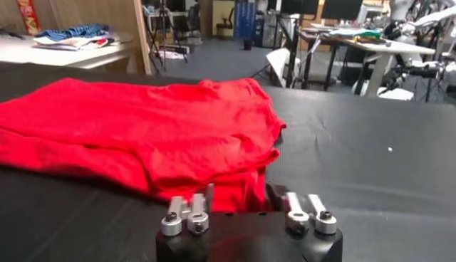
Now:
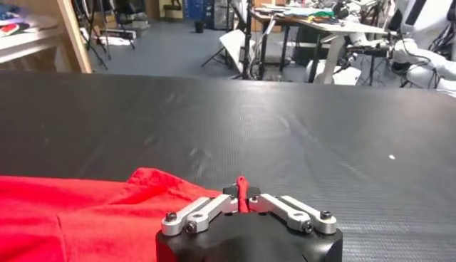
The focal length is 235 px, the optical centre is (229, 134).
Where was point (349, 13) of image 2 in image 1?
[402, 33]
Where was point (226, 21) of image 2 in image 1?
[273, 39]
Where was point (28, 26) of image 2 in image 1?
[113, 41]
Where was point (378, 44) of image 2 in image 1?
[427, 65]
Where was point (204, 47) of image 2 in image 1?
[250, 63]
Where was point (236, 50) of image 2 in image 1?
[281, 66]
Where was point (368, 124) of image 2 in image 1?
[380, 126]
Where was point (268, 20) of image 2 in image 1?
[314, 39]
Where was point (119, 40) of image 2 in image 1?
[174, 54]
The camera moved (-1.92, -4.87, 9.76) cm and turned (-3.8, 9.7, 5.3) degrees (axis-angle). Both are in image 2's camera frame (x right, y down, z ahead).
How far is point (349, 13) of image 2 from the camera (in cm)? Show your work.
In image 1: (402, 33)
Lens distortion: small
Without the rotation = (402, 33) rotated by (3.8, -9.7, -5.3) degrees = (342, 12)
Shift in x = 342 - 349 = -7 px, too small to triangulate
Depth ≈ 205.9 cm
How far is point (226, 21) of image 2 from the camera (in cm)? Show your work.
In image 1: (273, 39)
Lens distortion: small
Without the rotation = (273, 39) rotated by (3.8, -9.7, -5.3) degrees = (224, 20)
Shift in x = 224 - 226 = -2 px, too small to triangulate
Depth ≈ 569.1 cm
